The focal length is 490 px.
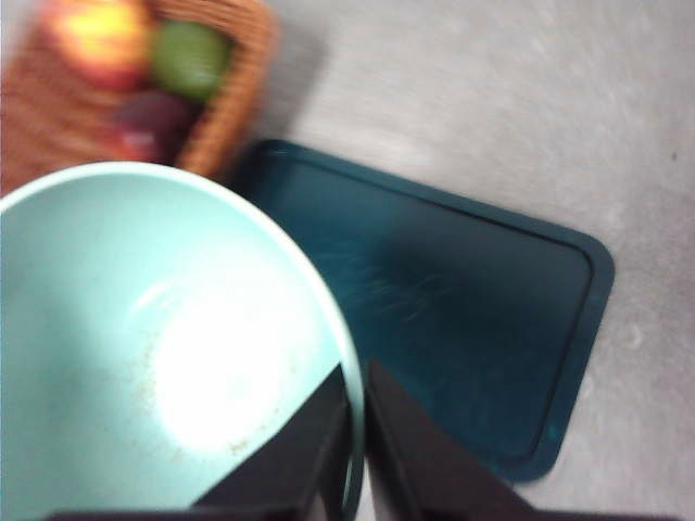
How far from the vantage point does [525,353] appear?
301 millimetres

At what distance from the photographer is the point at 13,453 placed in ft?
0.455

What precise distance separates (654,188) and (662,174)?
1.2 cm

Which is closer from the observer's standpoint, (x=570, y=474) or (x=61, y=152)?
(x=570, y=474)

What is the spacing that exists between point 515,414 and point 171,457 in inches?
8.10

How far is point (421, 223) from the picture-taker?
0.336 metres

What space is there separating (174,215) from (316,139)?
0.815 feet

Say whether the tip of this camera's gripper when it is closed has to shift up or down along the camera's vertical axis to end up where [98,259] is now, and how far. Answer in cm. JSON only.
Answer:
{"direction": "up", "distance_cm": 2.9}

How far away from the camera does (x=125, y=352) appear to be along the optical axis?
0.162 metres

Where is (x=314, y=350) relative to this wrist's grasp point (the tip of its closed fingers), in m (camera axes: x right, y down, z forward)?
(-0.014, -0.001, 0.029)

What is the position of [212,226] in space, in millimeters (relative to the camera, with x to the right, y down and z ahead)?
(-41, -9, 141)

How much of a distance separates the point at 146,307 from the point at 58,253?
32 millimetres

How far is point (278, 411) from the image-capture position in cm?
15.8

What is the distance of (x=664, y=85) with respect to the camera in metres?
0.340

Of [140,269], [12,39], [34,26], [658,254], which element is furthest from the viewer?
[12,39]

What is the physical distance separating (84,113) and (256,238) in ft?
1.122

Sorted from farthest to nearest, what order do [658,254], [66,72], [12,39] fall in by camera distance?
[12,39] > [66,72] > [658,254]

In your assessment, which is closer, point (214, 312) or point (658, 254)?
point (214, 312)

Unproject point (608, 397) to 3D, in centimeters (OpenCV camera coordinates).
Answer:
(14.9, 8.2, 29.1)

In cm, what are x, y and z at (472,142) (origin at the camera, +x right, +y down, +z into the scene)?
(8.4, -8.3, 35.1)

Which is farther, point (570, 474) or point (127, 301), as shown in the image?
point (570, 474)

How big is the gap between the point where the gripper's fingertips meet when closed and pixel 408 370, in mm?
194

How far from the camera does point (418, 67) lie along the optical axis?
0.375m

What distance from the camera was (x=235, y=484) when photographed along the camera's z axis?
0.072 m

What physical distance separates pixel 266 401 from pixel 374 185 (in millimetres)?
219

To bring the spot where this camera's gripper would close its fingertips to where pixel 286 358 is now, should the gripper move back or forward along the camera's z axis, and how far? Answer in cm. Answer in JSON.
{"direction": "forward", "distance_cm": 3.5}

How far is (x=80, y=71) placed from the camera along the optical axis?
0.362 metres
